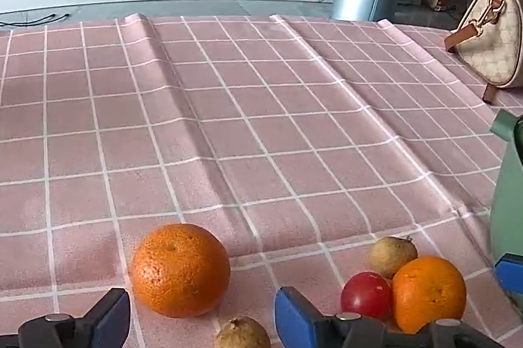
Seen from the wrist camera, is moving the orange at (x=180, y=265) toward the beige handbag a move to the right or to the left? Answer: right
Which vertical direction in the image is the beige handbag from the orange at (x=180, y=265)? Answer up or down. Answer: up
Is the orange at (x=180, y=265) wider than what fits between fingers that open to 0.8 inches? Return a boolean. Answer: true
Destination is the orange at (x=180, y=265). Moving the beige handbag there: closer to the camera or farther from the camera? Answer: closer
